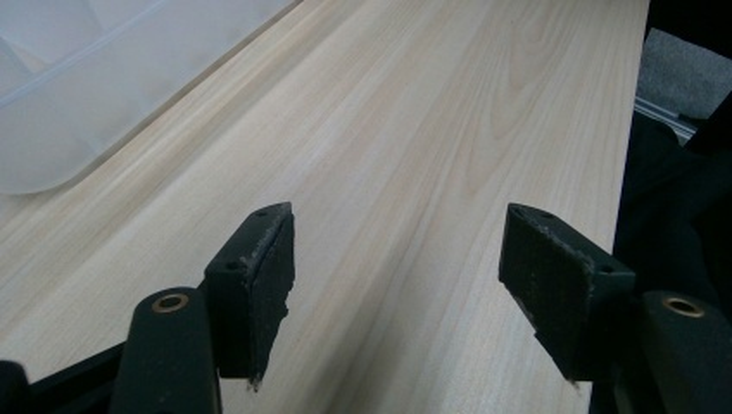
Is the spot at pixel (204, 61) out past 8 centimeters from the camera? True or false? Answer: true
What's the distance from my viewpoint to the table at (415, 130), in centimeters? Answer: approx. 19.2 centimeters
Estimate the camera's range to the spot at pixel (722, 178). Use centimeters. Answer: approx. 27.5 centimeters
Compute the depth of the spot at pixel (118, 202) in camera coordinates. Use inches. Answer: approx. 6.0 inches
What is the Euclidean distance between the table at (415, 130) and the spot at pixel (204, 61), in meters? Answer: approx. 0.109 meters
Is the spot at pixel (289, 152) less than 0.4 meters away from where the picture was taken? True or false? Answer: true
